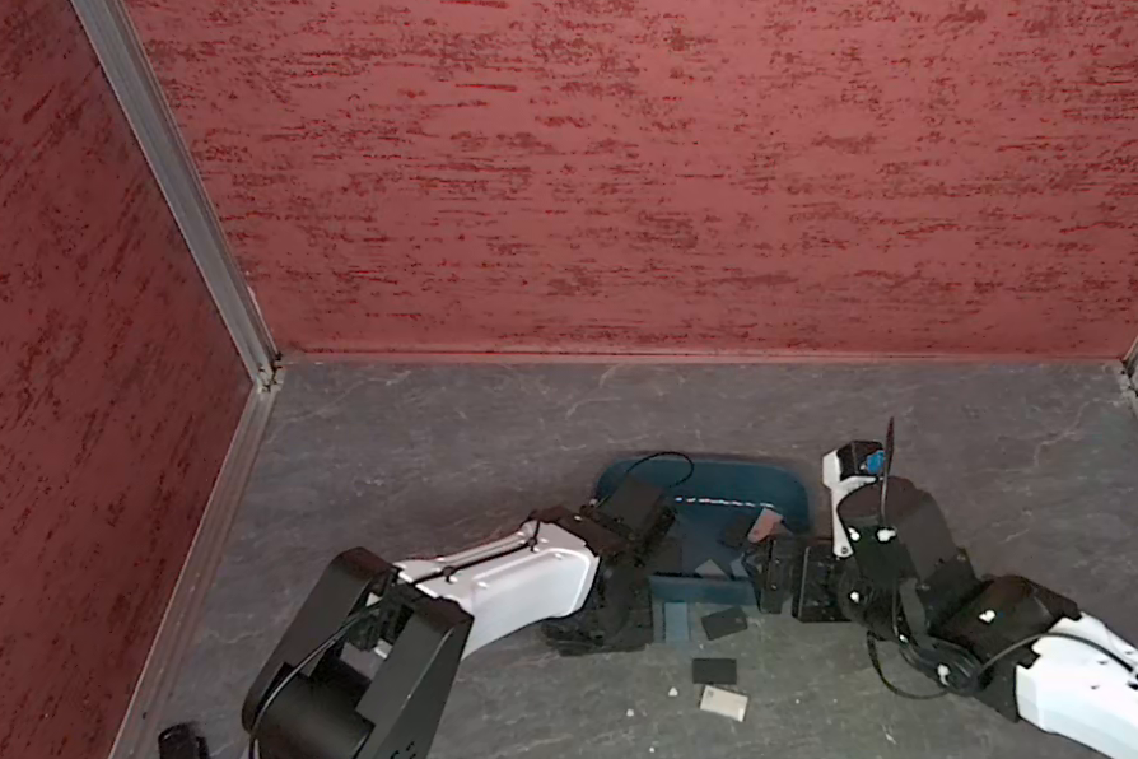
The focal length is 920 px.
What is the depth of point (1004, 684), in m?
0.57
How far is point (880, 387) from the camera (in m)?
1.21
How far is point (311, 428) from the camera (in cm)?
115.8
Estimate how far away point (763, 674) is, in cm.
95.3
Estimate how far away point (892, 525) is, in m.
0.61
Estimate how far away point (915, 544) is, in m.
0.61
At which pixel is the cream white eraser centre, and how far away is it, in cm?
(721, 699), 92.7 cm
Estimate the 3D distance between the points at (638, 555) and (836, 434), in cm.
43.9
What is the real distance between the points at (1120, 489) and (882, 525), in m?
0.63
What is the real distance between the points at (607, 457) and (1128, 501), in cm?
62.6
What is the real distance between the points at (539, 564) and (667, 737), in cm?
34.3
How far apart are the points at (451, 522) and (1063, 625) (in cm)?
71.4
